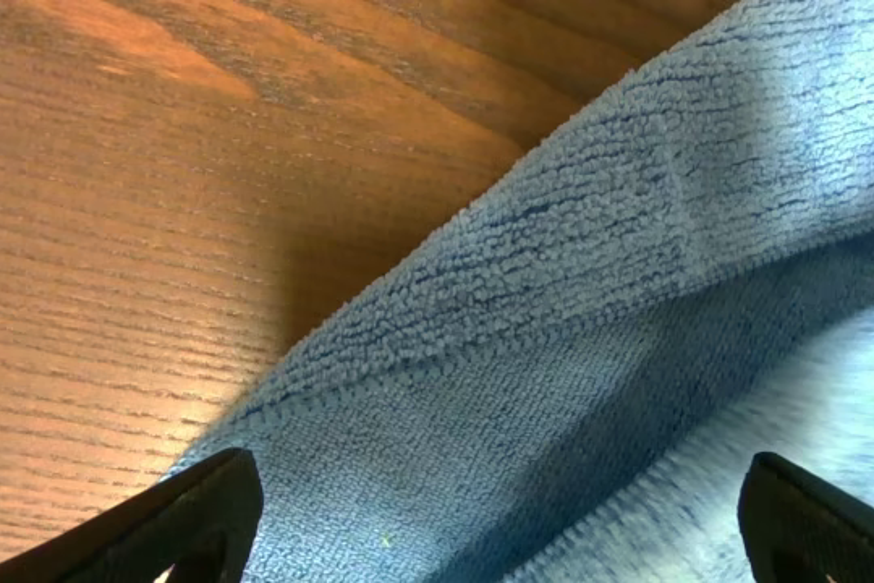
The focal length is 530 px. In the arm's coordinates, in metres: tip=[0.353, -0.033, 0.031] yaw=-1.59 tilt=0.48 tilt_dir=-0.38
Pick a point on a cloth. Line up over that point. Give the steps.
Cloth: at (712, 292)
Spot straight below the gripper: (466, 429)
Error right in the picture ≈ 0.062 m
Error up in the picture ≈ 0.034 m
Picture right, in the arm's axes = (cos(yaw), sin(yaw)) = (cos(-1.59), sin(-1.59)) = (-0.019, -1.000)
Picture up, in the arm's axes = (-sin(yaw), cos(yaw)) = (1.000, -0.019)
Move = error right × picture right + error up × picture up = 0.062 × (-0.019, -1.000) + 0.034 × (1.000, -0.019) = (0.033, -0.063) m
Target = tip + move = (0.353, -0.033) + (0.033, -0.063) = (0.386, -0.096) m
Distance to move = √(0.033² + (-0.063)²) = 0.071 m
Lined up before moving (within 0.02 m)? 0.071 ≥ 0.02, so no
